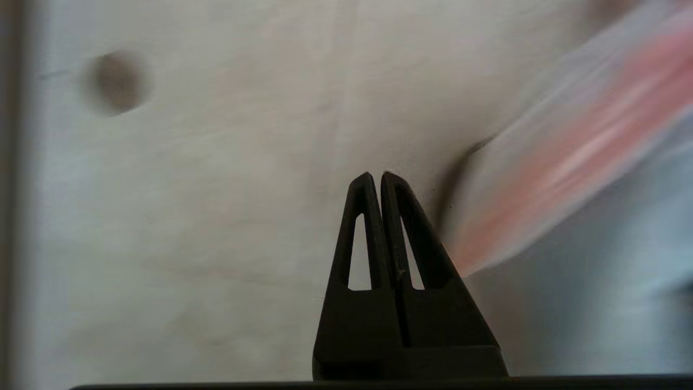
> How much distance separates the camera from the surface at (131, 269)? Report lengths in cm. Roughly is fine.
39 centimetres or so.
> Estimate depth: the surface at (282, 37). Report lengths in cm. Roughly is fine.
I'd estimate 37 centimetres.
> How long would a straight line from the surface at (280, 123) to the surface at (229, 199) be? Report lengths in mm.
The distance is about 98 millimetres.
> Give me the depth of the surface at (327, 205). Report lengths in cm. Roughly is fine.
Approximately 39 centimetres.
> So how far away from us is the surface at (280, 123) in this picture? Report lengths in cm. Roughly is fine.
38 centimetres.
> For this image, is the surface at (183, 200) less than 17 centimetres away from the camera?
No.
